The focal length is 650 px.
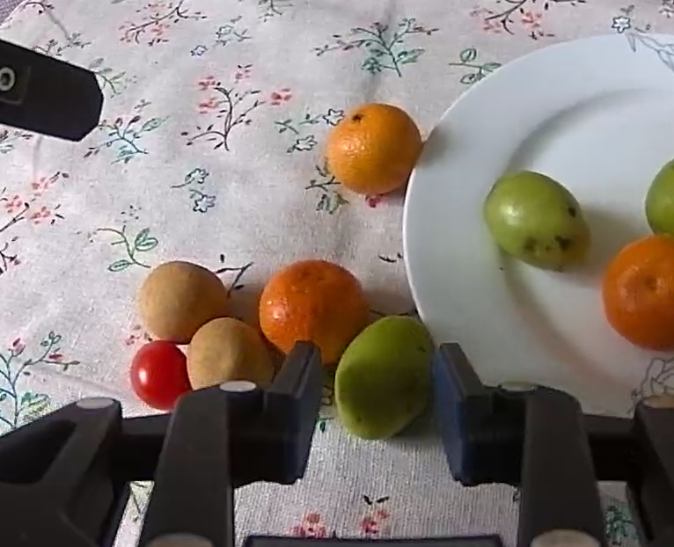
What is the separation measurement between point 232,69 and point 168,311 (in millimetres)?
152

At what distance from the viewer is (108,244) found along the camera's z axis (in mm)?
249

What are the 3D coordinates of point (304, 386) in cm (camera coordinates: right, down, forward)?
(-0.6, 2.0, 11.5)

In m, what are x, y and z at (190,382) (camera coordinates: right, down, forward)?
(-0.044, 0.033, 0.192)

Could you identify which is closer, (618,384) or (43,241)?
(618,384)

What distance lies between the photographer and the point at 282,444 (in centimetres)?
10.0

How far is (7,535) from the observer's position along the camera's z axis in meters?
0.058

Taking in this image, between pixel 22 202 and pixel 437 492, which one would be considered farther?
pixel 22 202

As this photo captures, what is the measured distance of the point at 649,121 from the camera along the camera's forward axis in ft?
0.758

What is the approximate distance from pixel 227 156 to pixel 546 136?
12.8cm

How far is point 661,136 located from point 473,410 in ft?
0.584

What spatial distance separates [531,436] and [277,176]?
0.606 ft

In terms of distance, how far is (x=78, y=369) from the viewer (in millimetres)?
215

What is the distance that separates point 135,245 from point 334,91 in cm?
10.8

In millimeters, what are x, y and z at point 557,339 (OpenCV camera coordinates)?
(65, 20, 187)

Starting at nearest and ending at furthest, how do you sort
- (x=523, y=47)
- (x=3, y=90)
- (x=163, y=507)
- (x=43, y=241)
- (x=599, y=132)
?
(x=163, y=507), (x=3, y=90), (x=599, y=132), (x=43, y=241), (x=523, y=47)

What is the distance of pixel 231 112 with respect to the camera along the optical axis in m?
0.283

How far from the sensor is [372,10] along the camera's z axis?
12.26 inches

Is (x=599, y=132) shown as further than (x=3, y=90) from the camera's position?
Yes

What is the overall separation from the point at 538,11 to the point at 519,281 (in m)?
0.160

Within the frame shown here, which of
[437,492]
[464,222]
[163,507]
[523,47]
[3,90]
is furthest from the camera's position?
[523,47]

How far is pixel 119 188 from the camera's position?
0.874 feet

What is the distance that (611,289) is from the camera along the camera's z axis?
0.175 meters
